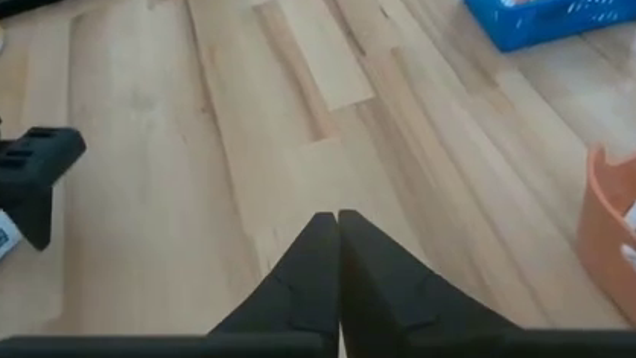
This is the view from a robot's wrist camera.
What distance separates the spot at x=134, y=5 from the camera? [cm] A rough figure will do.
54

In terms of depth, which comes first from the camera: the spot at x=160, y=143 or the spot at x=143, y=311?
spot at x=143, y=311

Which is nearer to us in this shot, the spot at x=63, y=2 or the spot at x=362, y=145?
spot at x=362, y=145

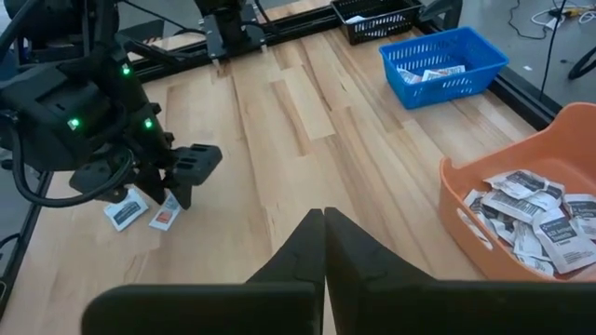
What distance separates the spot at x=413, y=128 from the camera? [cm] A rough figure will do.
44

In terms of depth, which comes first from the camera: the spot at x=550, y=62 or the spot at x=422, y=129?
spot at x=422, y=129

Which is nearer to us in this shot, the spot at x=134, y=123 or the spot at x=583, y=313?
spot at x=583, y=313

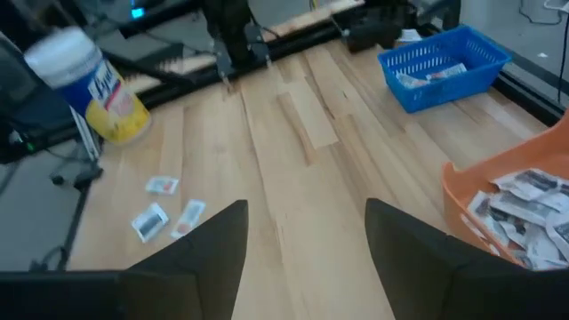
What distance separates the spot at x=73, y=171 from the camera? [cm] A rough figure will do.
61

In terms of depth, which comes first from the camera: the spot at x=75, y=166 or the spot at x=193, y=292?
spot at x=193, y=292

Which is nearer to us in this shot, the spot at x=406, y=51 or the spot at x=217, y=276?
spot at x=217, y=276

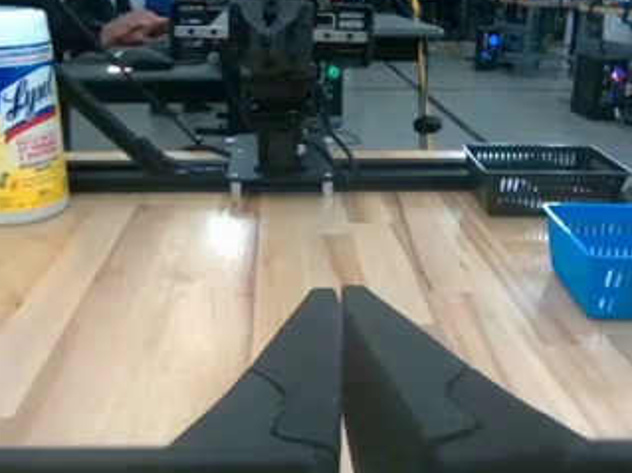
What distance separates the spot at x=549, y=32 from the camera? [cm] A rough figure will do.
588

In terms of depth, which comes first from the camera: the spot at x=317, y=248 or the spot at x=488, y=161?
spot at x=317, y=248

Which is nearer to us in this shot, the spot at x=319, y=230 or the spot at x=107, y=147?
spot at x=319, y=230

